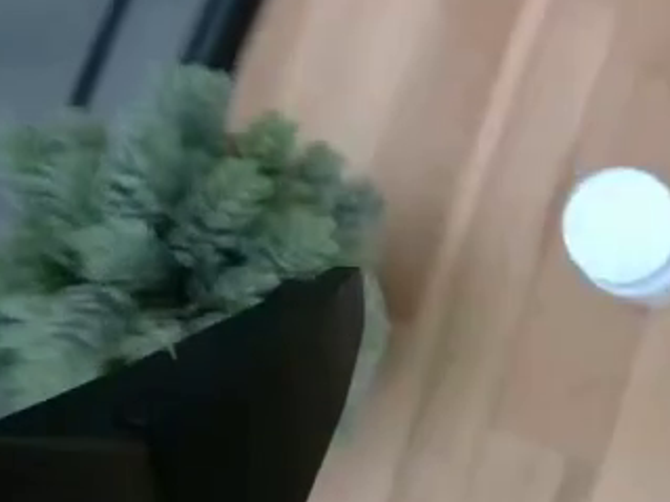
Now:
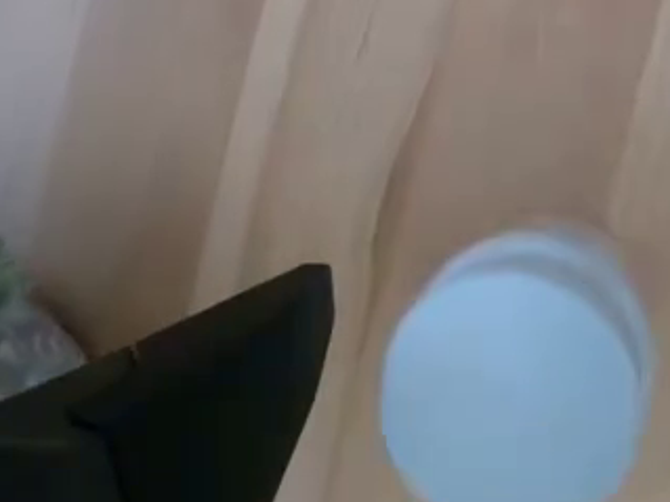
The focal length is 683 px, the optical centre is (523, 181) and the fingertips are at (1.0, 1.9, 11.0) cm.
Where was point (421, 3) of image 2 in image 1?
[579, 88]
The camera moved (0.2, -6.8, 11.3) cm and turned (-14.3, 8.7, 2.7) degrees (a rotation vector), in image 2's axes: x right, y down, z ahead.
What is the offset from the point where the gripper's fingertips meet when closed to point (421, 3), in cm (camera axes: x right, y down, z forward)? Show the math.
Match in image 1: (579, 88)
Lens distortion: small
With the camera's turn undone = (579, 88) rotated by (14.3, -8.7, -2.7) degrees = (466, -96)
Shift in y = -96 - 3 = -99 px
Pixels from centre = -96 - 181 = -277 px
Depth = (focal length * move down - pixels from centre * move ahead) / shift = (683 * (-6.8) - (-277) * 11.3) / (-99) = (-4644.4 - (-3130.1)) / (-99) = -1514.3 / (-99) = 15.3 cm
Right of the camera = (x - centre x) * depth / focal length = (421 - 523) * 15.3 / 683 = -2.3 cm
Down from the camera = (y - centre y) * depth / focal length = (3 - 181) * 15.3 / 683 = -4.0 cm
Offset = (right, down, depth) - fingertips = (-2.3, -4.0, 15.3) - (1.0, 1.9, 11.0) = (-3.3, -5.9, 4.3) cm
Between the fingers? no
